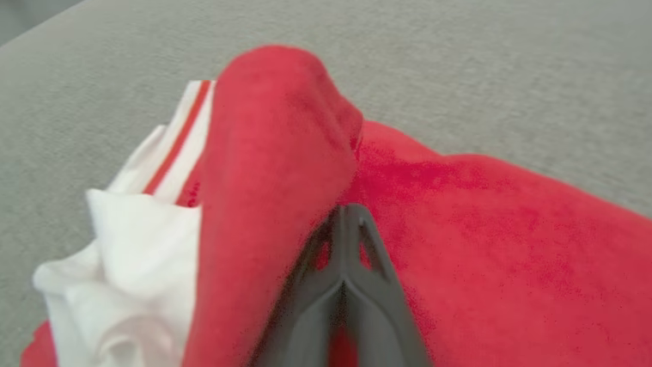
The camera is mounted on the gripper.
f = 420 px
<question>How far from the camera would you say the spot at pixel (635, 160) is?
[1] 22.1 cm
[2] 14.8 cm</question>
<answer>2</answer>
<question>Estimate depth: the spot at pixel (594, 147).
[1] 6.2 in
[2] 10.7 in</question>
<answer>1</answer>
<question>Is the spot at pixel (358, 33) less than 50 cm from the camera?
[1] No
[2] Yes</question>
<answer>2</answer>
